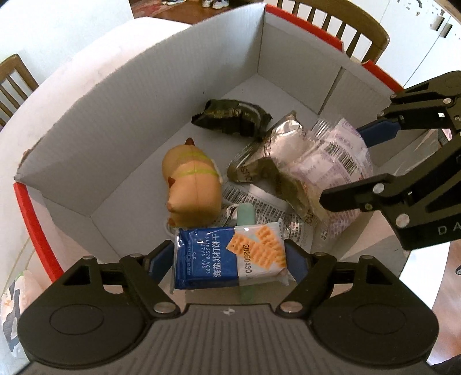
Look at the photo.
### Suppose you tipped the photo onto its side so its top edge faced right. Which of the tan pig-shaped toy or the dark green wrapped snack would sit nearer the right edge?
the dark green wrapped snack

### Does a tool sliding straight from the crumpled silver-and-olive wrapper to the tan pig-shaped toy move toward the image's right edge?
no

### Is it true that the part of the white cardboard box at (115, 95) is anywhere but the right half of the image?
yes

### Name the side of the crumpled silver-and-olive wrapper where the tan pig-shaped toy is, right or left.
left

